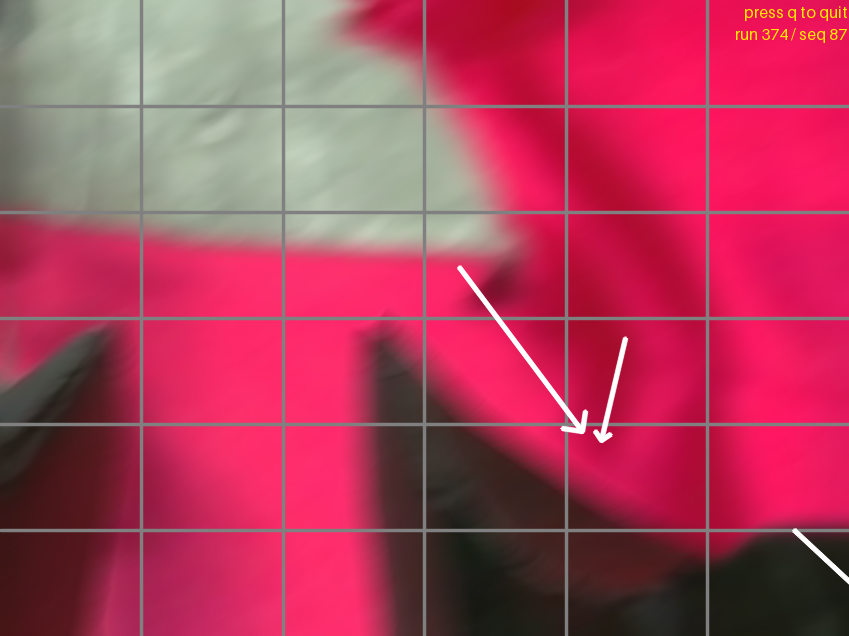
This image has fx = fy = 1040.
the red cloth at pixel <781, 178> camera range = 17.1 cm
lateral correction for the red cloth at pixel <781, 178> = Right
